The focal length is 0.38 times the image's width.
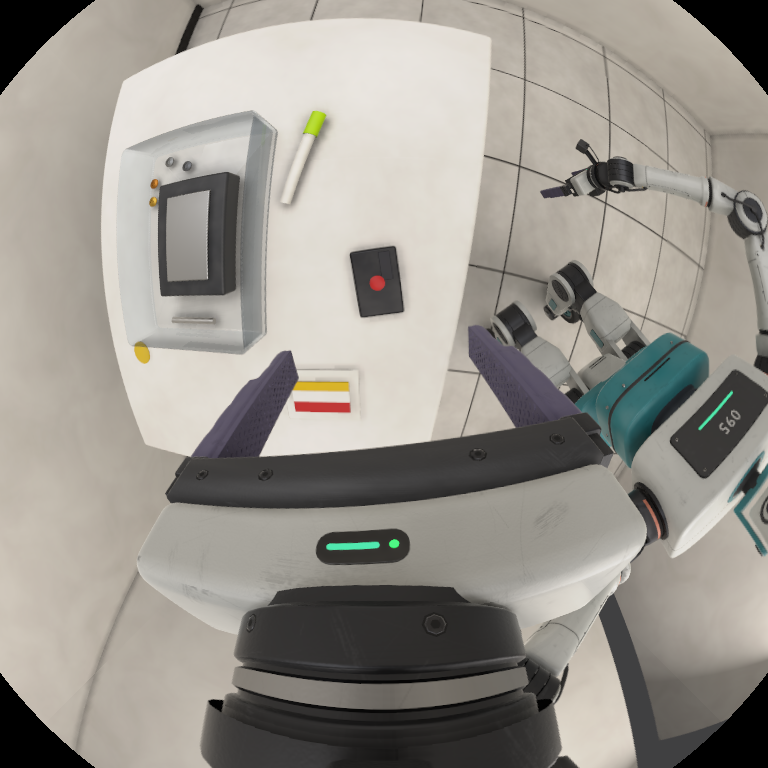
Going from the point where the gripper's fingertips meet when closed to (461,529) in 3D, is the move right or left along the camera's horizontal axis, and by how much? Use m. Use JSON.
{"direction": "right", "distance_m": 0.018}

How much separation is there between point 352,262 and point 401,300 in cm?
10.7

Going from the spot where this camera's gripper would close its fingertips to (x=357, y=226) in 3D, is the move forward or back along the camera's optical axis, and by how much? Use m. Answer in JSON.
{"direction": "forward", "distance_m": 0.229}

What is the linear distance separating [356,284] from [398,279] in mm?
72

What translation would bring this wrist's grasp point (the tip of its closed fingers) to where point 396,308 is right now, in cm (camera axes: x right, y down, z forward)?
(2.5, -10.9, 28.8)

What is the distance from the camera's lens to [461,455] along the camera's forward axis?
7.2 cm

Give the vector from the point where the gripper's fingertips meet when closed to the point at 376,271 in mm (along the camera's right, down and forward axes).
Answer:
(-10, -167, 257)

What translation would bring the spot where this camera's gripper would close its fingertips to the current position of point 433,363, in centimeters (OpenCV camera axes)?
(9.8, -1.7, 34.7)

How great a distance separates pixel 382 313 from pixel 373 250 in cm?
11.2

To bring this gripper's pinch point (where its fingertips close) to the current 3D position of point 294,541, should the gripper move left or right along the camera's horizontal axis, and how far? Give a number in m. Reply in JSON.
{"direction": "left", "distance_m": 0.016}

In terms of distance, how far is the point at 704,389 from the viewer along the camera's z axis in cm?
26.1

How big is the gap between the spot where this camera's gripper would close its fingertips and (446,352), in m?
0.36

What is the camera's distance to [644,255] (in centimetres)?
100.7

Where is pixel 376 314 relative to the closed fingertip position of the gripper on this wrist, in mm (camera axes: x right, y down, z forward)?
(-11, -100, 293)

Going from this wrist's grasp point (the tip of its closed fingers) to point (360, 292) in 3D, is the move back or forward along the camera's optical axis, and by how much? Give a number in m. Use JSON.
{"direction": "forward", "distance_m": 0.274}

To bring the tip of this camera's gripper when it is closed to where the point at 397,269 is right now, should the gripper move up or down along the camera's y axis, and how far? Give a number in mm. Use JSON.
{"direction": "up", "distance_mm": 170}

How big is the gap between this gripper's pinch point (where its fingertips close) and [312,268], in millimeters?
341

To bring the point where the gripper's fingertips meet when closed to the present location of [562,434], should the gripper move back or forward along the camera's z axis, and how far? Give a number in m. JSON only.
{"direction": "back", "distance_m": 0.136}

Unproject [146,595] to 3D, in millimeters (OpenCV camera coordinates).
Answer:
(-1230, 1095, 842)

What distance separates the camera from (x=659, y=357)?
1.244 feet
